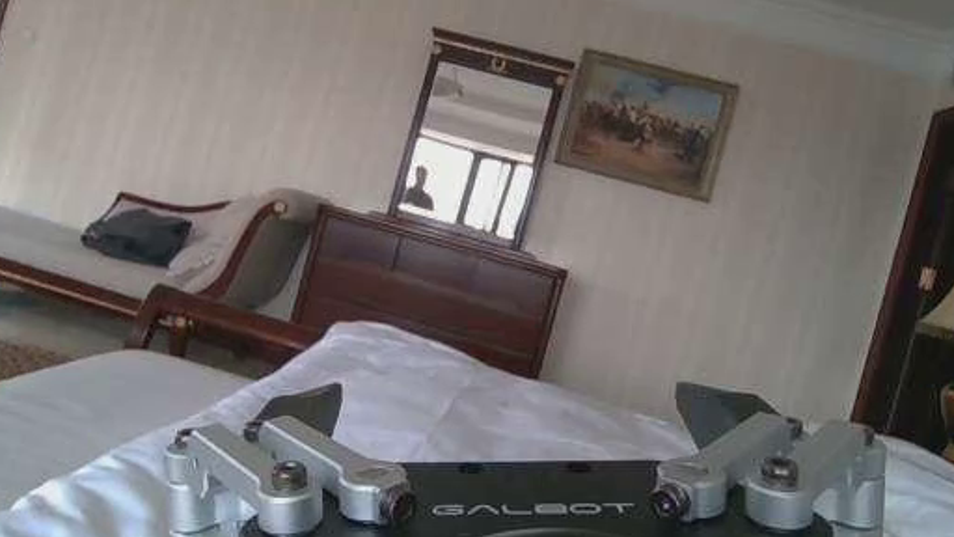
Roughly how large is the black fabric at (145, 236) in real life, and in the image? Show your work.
Actual span ~ 43.9 cm
Edges: (89, 225), (182, 244)
Span in pixels = sqrt((182 - 89)**2 + (244 - 225)**2) = 95 px
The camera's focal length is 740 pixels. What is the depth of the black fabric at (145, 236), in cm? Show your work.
Distance = focal length * actual span / span in pixels = 740 * 43.9 / 95 = 342.0 cm
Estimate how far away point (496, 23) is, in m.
3.793
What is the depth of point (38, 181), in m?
3.938
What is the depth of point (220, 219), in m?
3.541
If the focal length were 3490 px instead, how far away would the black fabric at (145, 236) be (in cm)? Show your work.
Distance = focal length * actual span / span in pixels = 3490 * 43.9 / 95 = 1612.7 cm
